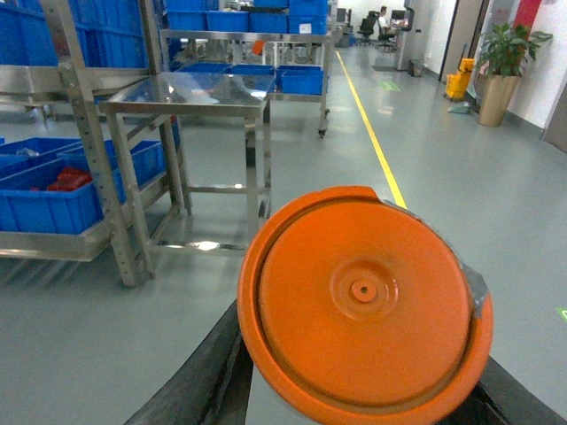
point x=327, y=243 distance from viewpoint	3 in
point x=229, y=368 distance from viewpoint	3 in
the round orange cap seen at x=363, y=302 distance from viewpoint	3 in
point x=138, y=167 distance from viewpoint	68 in
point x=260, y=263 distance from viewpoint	3 in
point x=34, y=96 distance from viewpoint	39 in
